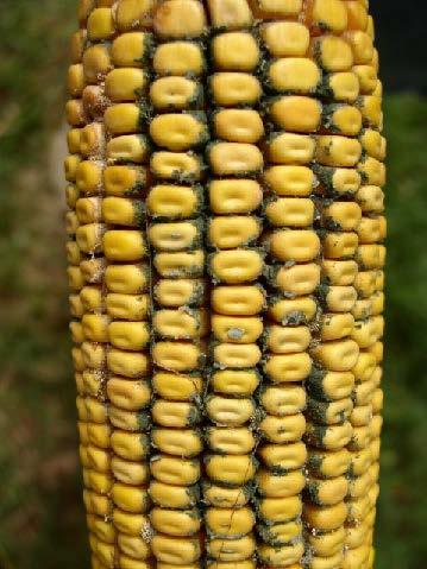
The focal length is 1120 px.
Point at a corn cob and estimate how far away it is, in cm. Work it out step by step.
Pixel: (89, 309)
Endpoints: (75, 33), (104, 566)
Size in pixels = √((104 − 75)² + (566 − 33)²) = 534 px
True size ≈ 8.1 cm
Distance from the camera = focal length × true size / size in pixels = 1120 × 8.1 / 534 = 17.0 cm
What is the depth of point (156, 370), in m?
0.164
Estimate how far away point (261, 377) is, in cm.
16.2
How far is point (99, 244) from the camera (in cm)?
16.6
